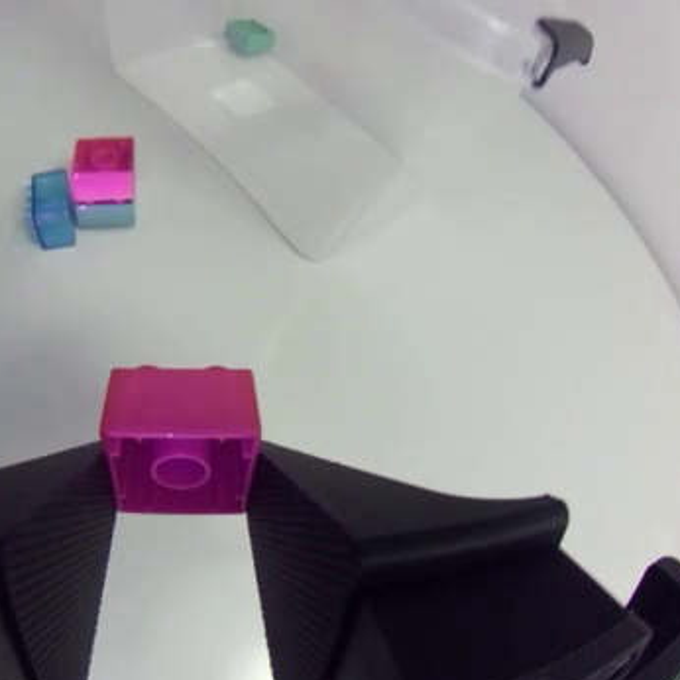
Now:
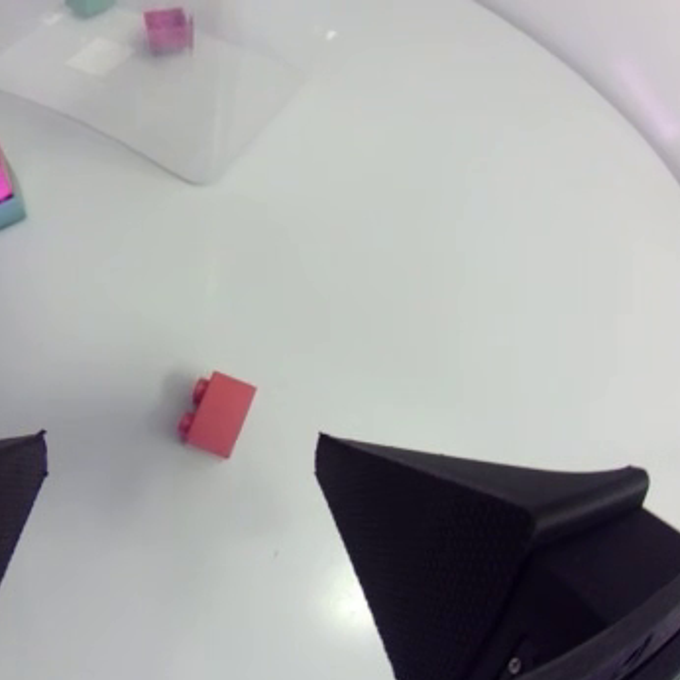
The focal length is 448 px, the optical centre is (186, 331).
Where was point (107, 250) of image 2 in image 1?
[201, 287]
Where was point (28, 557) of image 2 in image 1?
hidden
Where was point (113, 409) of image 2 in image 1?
hidden
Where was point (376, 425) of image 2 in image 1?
hidden
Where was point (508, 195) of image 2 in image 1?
[561, 355]
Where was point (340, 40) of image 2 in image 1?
[459, 162]
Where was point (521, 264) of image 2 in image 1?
[554, 421]
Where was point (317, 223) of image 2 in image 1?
[396, 329]
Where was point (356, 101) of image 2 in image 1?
[459, 225]
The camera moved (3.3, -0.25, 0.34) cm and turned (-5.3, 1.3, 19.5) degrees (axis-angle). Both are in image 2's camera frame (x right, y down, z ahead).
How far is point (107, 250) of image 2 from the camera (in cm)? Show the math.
In image 1: (201, 287)
Lens distortion: small
Without the rotation = (201, 287) rotated by (5.3, -1.3, -19.5) degrees = (168, 245)
Parallax in x = 168 - 107 = 61 px
Pixels from centre = 168 - 186 = -18 px
Depth = (focal length × move right - pixels from centre × move ahead) / parallax = (448 × 3.3 - (-18) × 0.34) / 61 = (1478.4 - (-6.12)) / 61 = 1484.52 / 61 = 24.3 cm
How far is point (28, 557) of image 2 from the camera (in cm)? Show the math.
In image 1: hidden, so can't triangulate
Estimated depth ≈ 18.6 cm
